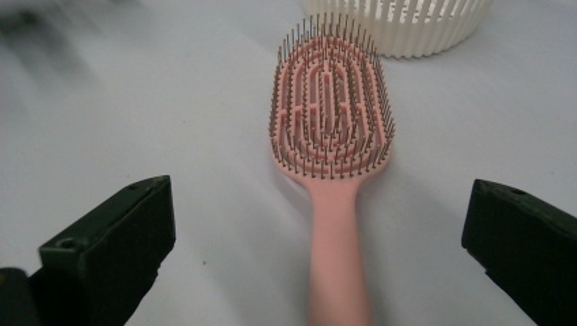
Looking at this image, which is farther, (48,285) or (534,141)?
(534,141)

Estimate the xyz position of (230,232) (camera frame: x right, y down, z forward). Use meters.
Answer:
(-0.031, 0.038, 0.161)

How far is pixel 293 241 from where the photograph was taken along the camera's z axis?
0.155 meters

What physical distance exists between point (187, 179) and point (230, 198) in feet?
0.107

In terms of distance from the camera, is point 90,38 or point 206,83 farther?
point 90,38

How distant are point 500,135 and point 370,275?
11.8 cm

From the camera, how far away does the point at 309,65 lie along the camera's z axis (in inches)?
8.01

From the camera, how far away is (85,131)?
21.5 cm

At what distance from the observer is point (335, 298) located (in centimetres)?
11.6

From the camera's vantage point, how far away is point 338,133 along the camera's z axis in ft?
0.567

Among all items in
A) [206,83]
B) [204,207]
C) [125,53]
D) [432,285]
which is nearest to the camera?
[432,285]

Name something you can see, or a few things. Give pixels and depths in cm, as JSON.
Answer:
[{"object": "pink brush", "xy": [330, 144], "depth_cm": 16.6}]

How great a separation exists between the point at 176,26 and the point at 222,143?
15.0 centimetres

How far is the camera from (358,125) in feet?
0.595

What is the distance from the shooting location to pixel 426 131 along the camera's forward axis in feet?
0.602

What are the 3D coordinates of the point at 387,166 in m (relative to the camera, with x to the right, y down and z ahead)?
(0.058, 0.002, 0.173)

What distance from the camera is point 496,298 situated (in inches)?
5.19

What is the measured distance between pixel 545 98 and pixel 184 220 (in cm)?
23.6
